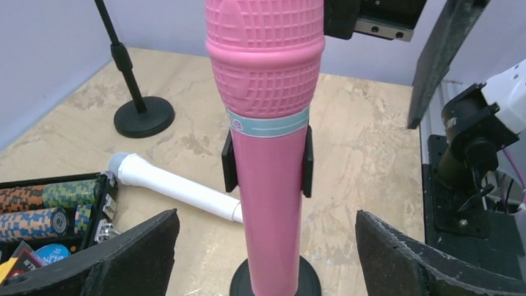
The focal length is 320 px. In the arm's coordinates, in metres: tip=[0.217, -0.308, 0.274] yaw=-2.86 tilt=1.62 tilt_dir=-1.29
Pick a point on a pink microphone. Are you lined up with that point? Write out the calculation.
Pink microphone: at (264, 42)
Where the gripper would land if lowered straight down: (268, 240)
Error right in the picture ≈ 0.003 m
Error up in the picture ≈ 0.012 m
Picture right, in the arm's axes = (cos(yaw), sin(yaw)) = (cos(-2.86), sin(-2.86)) = (-0.961, -0.278)
Picture up, in the arm's axes = (-sin(yaw), cos(yaw)) = (0.278, -0.961)
Move = error right × picture right + error up × picture up = 0.003 × (-0.961, -0.278) + 0.012 × (0.278, -0.961) = (0.000, -0.012) m
Goal = tip + move = (0.217, -0.308) + (0.000, -0.012) = (0.217, -0.320) m
Length of the move = √(0.000² + (-0.012)²) = 0.012 m
Lined up (within 0.02 m)? 0.012 < 0.02, so yes
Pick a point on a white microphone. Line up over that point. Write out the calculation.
White microphone: at (135, 172)
Where the gripper would land if lowered straight down: (268, 240)
Error right in the picture ≈ -0.211 m
Error up in the picture ≈ 0.230 m
Picture right, in the arm's axes = (cos(yaw), sin(yaw)) = (cos(-2.86), sin(-2.86)) = (-0.961, -0.278)
Picture up, in the arm's axes = (-sin(yaw), cos(yaw)) = (0.278, -0.961)
Move = error right × picture right + error up × picture up = -0.211 × (-0.961, -0.278) + 0.230 × (0.278, -0.961) = (0.267, -0.162) m
Goal = tip + move = (0.217, -0.308) + (0.267, -0.162) = (0.484, -0.470) m
Length of the move = √(0.267² + (-0.162)²) = 0.312 m
Lined up to begin with (within 0.02 m)? 0.312 ≥ 0.02, so no
